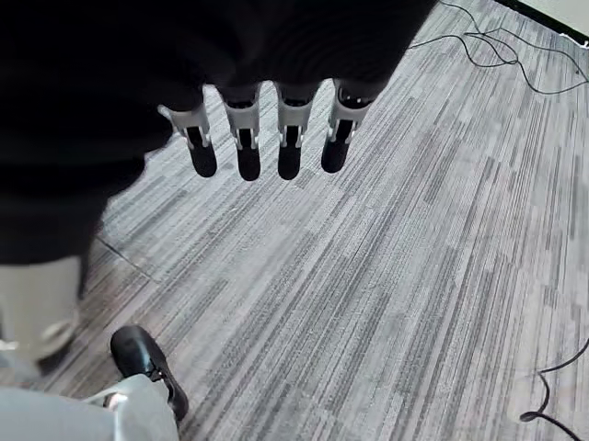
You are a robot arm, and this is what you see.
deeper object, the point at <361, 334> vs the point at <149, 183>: point at <149, 183>
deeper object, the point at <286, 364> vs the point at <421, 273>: point at <421, 273>
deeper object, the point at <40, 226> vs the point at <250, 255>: point at <250, 255>
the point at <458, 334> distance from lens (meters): 0.599
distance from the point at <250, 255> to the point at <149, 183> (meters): 0.299
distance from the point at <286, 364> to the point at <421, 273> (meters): 0.366
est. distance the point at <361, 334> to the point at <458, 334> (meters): 0.211
